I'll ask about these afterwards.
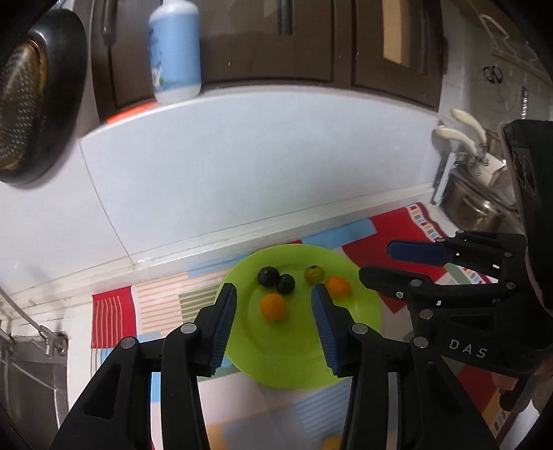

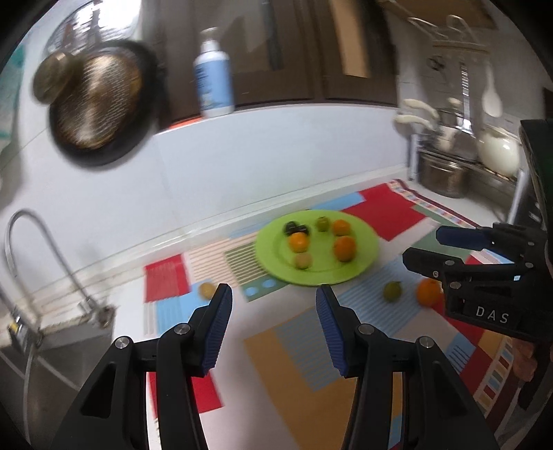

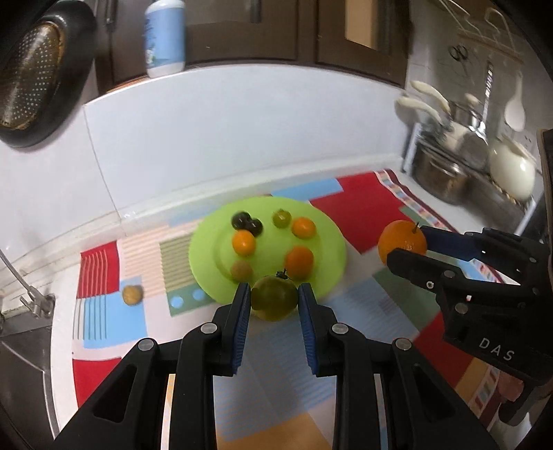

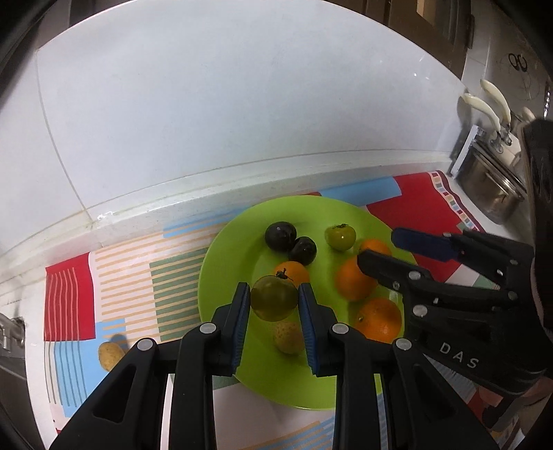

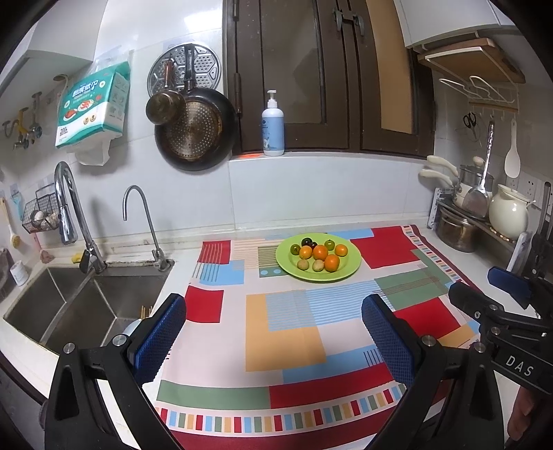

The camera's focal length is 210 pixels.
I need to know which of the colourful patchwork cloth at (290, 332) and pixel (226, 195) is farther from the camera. Pixel (226, 195)
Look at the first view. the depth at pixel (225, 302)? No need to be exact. 0.10 meters
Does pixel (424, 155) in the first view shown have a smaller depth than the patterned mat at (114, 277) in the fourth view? No
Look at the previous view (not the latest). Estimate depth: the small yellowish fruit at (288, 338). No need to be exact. 0.14 meters
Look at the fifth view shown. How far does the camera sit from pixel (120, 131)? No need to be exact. 0.41 meters
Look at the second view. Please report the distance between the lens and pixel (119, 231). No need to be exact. 0.33 meters
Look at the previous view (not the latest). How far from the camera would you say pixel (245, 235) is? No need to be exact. 0.21 meters
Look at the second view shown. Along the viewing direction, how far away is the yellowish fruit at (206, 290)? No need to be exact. 0.30 meters
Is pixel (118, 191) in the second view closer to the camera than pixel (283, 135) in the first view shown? No
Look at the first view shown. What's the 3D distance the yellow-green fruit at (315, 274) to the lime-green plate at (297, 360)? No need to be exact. 0.12 meters
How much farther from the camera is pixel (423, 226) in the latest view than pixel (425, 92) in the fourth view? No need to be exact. 0.46 meters
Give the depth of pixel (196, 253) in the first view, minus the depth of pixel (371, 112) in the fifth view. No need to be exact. -0.25 meters
